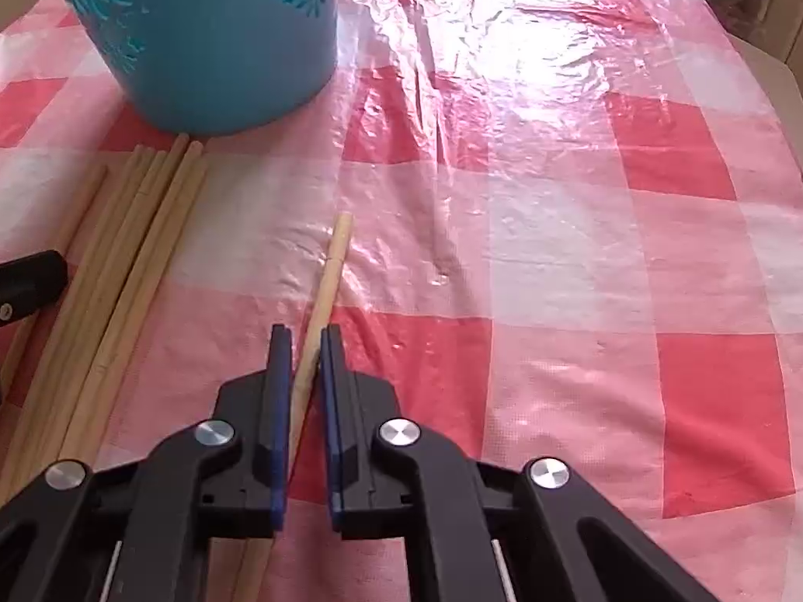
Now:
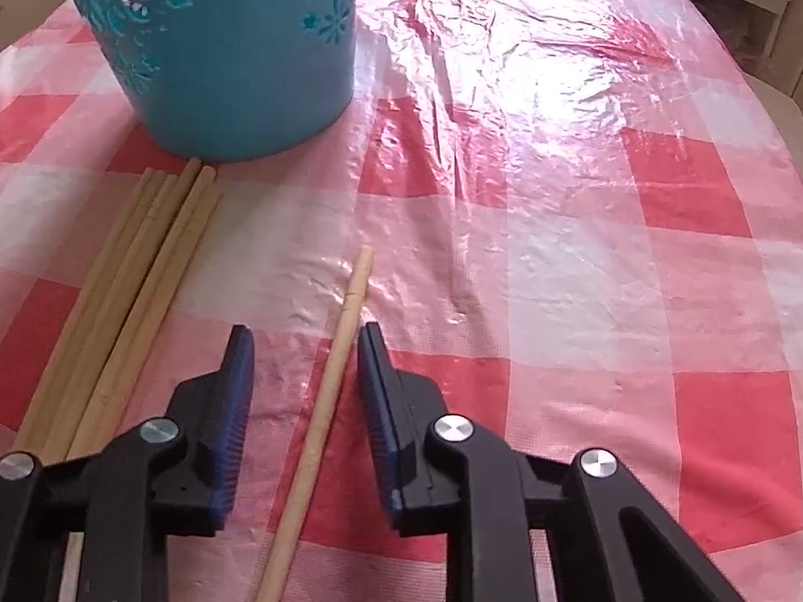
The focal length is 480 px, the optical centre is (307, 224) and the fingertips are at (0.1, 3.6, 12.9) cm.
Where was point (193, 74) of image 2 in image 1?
[177, 53]
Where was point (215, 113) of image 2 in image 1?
[200, 89]
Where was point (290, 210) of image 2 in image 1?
[276, 179]
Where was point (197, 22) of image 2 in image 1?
[178, 3]
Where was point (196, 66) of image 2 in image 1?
[180, 45]
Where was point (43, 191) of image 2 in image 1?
[37, 173]
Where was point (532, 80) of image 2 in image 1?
[515, 46]
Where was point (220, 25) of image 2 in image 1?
[200, 4]
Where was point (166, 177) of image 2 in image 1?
[156, 154]
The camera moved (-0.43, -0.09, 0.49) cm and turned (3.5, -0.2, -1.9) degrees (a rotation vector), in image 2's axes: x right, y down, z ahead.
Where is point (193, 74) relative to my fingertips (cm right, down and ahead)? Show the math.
In image 1: (177, 53)
Lens distortion: small
With the camera's turn undone = (177, 53) rotated by (-3.5, 0.2, 1.9) degrees = (186, 81)
Disparity in x = 186 - 193 = -7 px, too small to triangulate
Estimated depth ≈ 15.3 cm
Right of the camera ≈ -3.8 cm
Down from the camera ≈ -5.0 cm
From the fingertips = (right, down, depth) - fingertips = (-3.8, -5.0, 15.3) - (0.1, 3.6, 12.9) = (-3.9, -8.6, 2.4) cm
Between the fingers? no
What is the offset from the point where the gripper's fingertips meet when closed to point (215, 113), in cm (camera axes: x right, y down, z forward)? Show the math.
In image 1: (200, 89)
Lens distortion: small
With the camera's turn undone = (200, 89) rotated by (-3.5, 0.2, 1.9) degrees = (207, 117)
Disparity in x = 207 - 215 = -8 px, too small to triangulate
Estimated depth ≈ 16.8 cm
Right of the camera = (x - centre x) × depth / focal length = (215 - 307) × 16.8 / 480 = -3.2 cm
Down from the camera = (y - centre y) × depth / focal length = (113 - 224) × 16.8 / 480 = -3.9 cm
From the fingertips = (right, down, depth) - fingertips = (-3.2, -3.9, 16.8) - (0.1, 3.6, 12.9) = (-3.3, -7.5, 3.9) cm
Between the fingers? no
